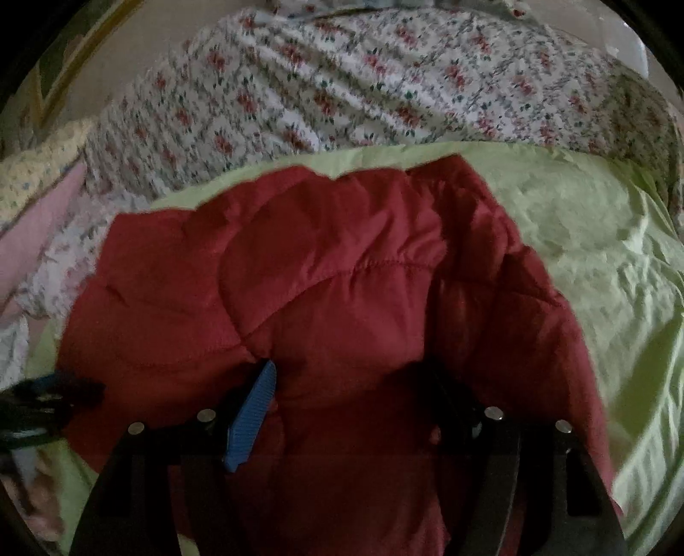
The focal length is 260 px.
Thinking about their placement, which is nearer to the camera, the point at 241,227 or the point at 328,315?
the point at 328,315

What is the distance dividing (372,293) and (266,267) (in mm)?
60

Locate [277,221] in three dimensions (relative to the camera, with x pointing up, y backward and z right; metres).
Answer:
(0.046, -0.161, -0.045)

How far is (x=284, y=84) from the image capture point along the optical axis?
13.29 inches

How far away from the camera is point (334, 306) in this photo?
12.3 cm

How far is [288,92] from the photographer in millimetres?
350

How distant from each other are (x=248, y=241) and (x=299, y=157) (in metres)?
0.35

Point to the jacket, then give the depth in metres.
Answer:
(334, 265), 0.135 metres

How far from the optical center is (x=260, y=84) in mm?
337

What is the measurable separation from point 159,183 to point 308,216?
1.897ft

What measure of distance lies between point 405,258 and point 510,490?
11.6cm

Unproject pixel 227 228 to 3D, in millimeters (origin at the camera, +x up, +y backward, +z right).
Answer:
(49, -179, -90)

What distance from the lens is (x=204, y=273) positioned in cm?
15.1

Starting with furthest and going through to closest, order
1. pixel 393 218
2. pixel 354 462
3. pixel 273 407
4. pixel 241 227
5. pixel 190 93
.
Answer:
pixel 190 93
pixel 241 227
pixel 393 218
pixel 273 407
pixel 354 462

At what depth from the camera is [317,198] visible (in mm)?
166

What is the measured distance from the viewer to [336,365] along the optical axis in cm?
11.5

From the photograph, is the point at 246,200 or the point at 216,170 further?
the point at 216,170

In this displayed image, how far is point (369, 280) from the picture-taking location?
0.421 feet
